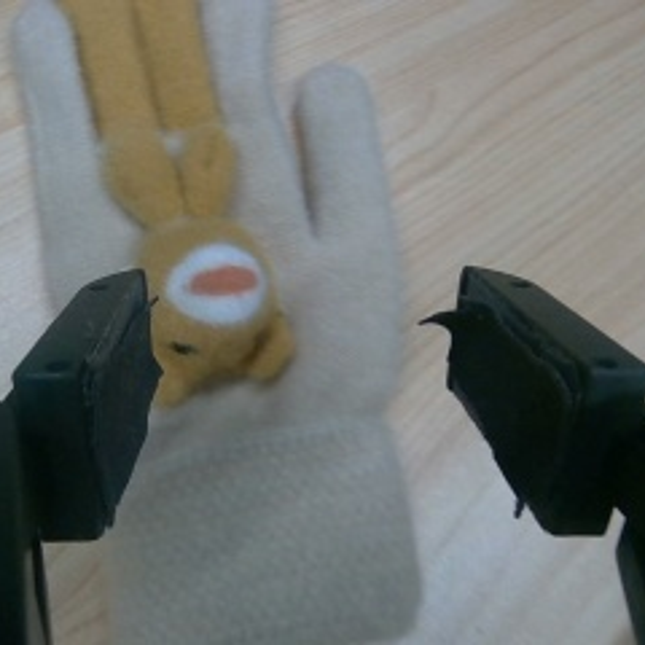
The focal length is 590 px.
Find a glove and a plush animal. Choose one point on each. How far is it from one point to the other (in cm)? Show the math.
Glove: at (262, 554), depth ~ 13.1 cm
Plush animal: at (221, 331), depth ~ 13.5 cm
Offset across the image ~ 5.1 cm
Depth offset = 13.5 - 13.1 = 0.4 cm
Straight-line distance = sqrt(offset across the image**2 + depth offset**2) = sqrt(5.1**2 + 0.4**2) = 5.1 cm
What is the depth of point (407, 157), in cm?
18.6
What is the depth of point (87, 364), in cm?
7.6
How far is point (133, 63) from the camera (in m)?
0.173
